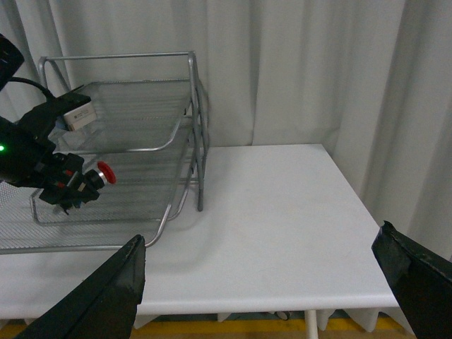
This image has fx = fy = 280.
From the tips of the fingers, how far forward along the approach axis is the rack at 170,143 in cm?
29.2 cm

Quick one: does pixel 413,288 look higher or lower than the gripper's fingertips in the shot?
Lower

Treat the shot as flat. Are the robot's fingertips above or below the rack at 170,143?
Below

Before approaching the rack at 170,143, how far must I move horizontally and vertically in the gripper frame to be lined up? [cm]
Left by 8.8 cm, down by 9.4 cm

